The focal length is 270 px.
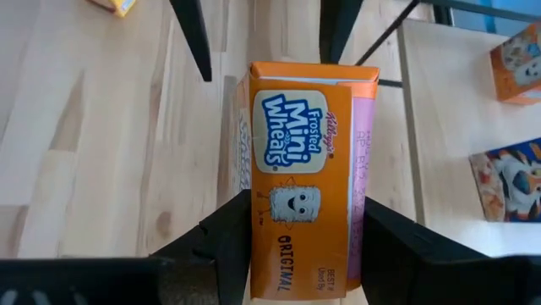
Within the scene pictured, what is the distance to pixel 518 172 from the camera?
251 millimetres

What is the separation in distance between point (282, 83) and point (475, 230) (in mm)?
305

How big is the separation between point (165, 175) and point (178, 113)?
0.297 ft

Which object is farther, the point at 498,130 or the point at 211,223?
the point at 498,130

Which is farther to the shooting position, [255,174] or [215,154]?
[215,154]

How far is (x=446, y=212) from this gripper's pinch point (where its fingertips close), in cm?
23.8

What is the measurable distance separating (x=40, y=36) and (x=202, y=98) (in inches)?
9.24

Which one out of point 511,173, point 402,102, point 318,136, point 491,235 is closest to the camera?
point 318,136

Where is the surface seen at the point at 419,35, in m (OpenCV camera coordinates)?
(0.174, -0.142, 0.328)

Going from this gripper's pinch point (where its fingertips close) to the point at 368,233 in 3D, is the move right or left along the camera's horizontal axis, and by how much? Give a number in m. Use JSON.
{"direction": "right", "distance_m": 0.017}

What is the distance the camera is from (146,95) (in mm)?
389

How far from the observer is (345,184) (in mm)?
77

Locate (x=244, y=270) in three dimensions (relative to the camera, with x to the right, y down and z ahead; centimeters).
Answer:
(-1.0, 3.7, 8.7)

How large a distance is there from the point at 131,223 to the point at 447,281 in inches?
14.63

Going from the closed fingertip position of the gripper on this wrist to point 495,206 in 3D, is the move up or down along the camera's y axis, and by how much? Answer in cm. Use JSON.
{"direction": "down", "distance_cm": 3.5}

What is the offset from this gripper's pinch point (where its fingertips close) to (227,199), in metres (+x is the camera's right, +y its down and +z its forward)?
(-0.077, 0.046, 0.269)

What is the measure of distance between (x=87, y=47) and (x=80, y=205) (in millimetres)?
222

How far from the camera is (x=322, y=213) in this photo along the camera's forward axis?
7.7 cm

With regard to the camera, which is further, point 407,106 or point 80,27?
point 80,27

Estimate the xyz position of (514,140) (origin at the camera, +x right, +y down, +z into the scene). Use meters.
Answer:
(0.280, -0.015, 0.319)

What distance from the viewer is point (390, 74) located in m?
0.49

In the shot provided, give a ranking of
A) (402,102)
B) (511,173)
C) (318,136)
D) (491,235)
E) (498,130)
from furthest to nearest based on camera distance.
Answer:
(402,102), (498,130), (491,235), (511,173), (318,136)

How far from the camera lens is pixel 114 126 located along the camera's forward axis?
36.9 cm

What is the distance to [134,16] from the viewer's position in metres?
0.41

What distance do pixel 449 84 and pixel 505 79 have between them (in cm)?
6.8

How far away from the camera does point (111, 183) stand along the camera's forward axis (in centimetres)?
35.1

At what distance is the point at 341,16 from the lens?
128 mm
